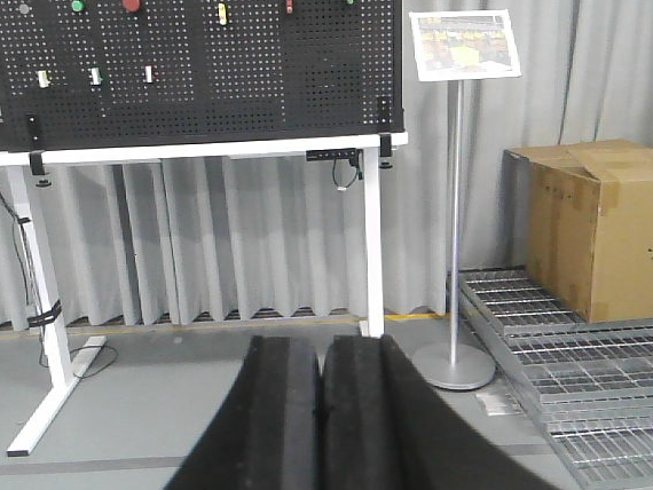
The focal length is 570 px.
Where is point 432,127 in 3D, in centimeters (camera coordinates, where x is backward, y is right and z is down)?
(-211.0, 39.5, -44.0)

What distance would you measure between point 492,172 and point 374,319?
88.8 cm

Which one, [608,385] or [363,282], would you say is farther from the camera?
[363,282]

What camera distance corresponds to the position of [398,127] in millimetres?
1435

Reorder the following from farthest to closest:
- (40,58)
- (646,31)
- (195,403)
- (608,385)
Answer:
1. (646,31)
2. (195,403)
3. (608,385)
4. (40,58)

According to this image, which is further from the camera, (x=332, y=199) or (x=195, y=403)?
(x=332, y=199)

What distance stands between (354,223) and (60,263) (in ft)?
3.855

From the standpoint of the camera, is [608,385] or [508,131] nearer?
[608,385]

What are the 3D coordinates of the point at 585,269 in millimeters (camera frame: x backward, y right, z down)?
(-1762, 795, 75)

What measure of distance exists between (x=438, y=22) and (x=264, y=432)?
1.668 m

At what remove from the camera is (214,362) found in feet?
6.755

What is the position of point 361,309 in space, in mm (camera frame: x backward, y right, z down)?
(-2316, 142, 263)

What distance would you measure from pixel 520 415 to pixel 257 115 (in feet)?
3.798

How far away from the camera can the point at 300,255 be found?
228.6cm

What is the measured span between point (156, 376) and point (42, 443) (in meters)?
0.413

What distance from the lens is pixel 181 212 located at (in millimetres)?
2169

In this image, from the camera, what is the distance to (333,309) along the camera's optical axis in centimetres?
236.0

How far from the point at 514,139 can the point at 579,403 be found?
1.108 m

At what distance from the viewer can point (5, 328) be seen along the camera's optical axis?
2350 mm

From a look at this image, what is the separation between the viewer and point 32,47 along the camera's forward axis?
52.95 inches

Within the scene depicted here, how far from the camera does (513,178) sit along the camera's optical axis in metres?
2.333

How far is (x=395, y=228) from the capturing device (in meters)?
2.221

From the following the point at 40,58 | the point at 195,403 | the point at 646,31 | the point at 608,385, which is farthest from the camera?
the point at 646,31
